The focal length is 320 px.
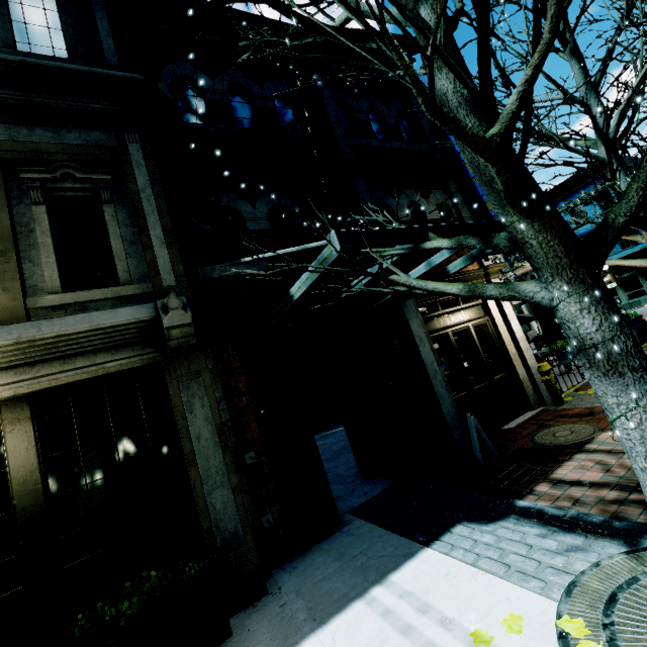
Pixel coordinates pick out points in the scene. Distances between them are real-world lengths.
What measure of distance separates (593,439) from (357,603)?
14.4 feet

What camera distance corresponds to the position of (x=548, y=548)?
301 cm

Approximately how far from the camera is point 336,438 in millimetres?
12219

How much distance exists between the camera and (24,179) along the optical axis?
4.12 metres

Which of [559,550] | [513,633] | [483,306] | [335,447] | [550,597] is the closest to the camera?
[513,633]

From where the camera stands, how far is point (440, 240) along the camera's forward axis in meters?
2.84

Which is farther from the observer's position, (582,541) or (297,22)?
(582,541)

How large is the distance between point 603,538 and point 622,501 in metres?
0.75

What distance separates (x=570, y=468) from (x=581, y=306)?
3.63 metres

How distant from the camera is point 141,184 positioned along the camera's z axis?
464 cm

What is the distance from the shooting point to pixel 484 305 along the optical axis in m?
7.89

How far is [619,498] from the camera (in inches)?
135

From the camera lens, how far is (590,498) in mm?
3580

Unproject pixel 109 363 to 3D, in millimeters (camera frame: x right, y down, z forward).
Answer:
(-2488, 465, 3764)

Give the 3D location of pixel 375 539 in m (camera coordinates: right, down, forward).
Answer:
(0.67, 2.79, 4.18)

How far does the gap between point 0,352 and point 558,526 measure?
19.5 ft

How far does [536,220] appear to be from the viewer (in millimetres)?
2051

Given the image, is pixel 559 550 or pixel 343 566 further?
pixel 343 566

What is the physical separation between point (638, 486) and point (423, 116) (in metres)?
9.12

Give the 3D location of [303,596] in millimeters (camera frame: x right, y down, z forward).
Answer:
(-214, 2967, 3510)

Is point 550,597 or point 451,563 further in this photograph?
point 451,563

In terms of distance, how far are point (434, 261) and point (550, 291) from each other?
2201mm

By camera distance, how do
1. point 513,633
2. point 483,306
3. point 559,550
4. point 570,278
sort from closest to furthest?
point 570,278, point 513,633, point 559,550, point 483,306
